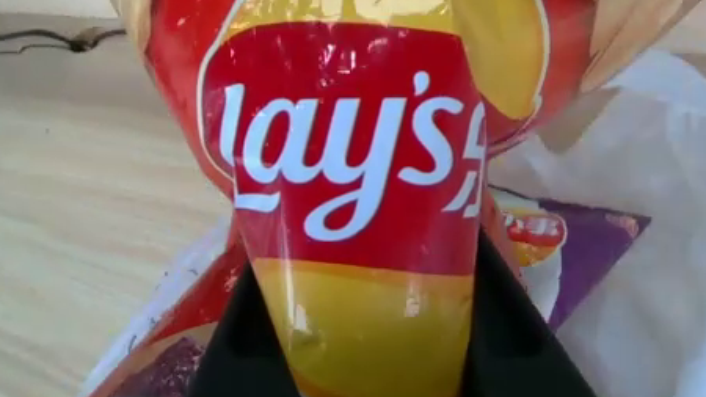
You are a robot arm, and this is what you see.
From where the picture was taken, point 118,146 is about 19.8 in away.
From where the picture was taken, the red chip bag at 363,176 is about 2.5 in away.
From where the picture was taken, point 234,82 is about 2.7 in away.
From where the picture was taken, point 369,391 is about 2.6 in away.
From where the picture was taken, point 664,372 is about 8.9 in away.
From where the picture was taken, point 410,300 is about 2.6 in away.
